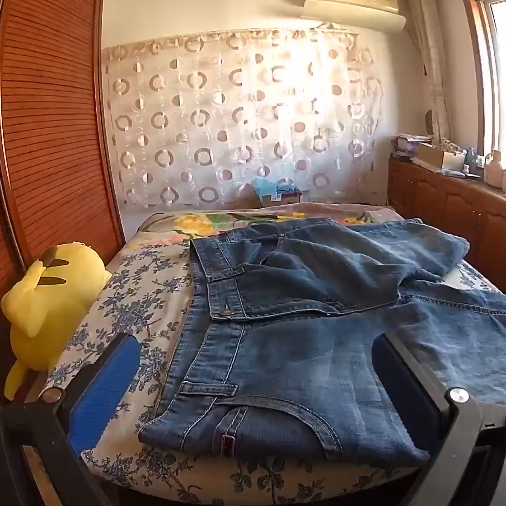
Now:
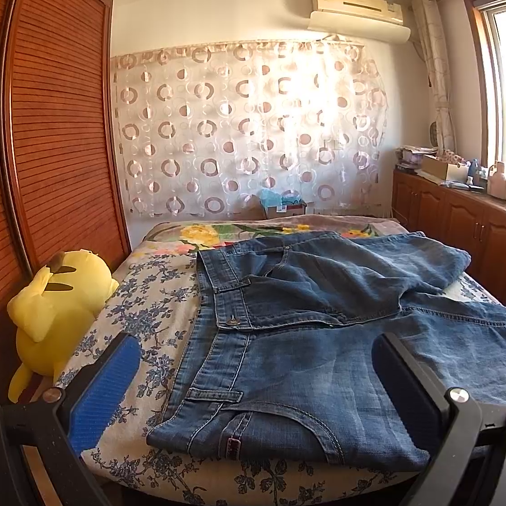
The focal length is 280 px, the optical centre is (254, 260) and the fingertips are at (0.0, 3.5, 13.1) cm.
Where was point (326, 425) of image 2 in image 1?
[325, 420]
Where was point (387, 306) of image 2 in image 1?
[385, 294]
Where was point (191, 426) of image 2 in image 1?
[184, 422]
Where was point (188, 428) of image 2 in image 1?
[180, 424]
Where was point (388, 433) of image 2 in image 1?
[389, 428]
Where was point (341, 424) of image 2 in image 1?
[340, 419]
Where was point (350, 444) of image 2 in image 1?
[350, 439]
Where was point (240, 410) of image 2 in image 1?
[234, 405]
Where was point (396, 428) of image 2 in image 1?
[397, 422]
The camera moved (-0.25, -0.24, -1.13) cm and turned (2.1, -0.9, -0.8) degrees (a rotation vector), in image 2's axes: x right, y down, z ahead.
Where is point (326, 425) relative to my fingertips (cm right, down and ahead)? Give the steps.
In image 1: (325, 420)
Lens distortion: too large to triangulate
Depth ≈ 17.7 cm
Right of the camera ≈ 5.4 cm
Down from the camera ≈ 12.3 cm
From the fingertips = (right, down, depth) - fingertips = (5.4, 12.3, 17.7) - (0.0, 3.5, 13.1) = (5.4, 8.8, 4.6) cm
Between the fingers? no
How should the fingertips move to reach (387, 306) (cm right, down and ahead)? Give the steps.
In image 1: (385, 294)
Lens distortion: too large to triangulate
Depth ≈ 32.1 cm
Right of the camera ≈ 16.7 cm
Down from the camera ≈ 5.8 cm
From the fingertips = (right, down, depth) - fingertips = (16.7, 5.8, 32.1) - (0.0, 3.5, 13.1) = (16.7, 2.3, 19.0) cm
Between the fingers? no
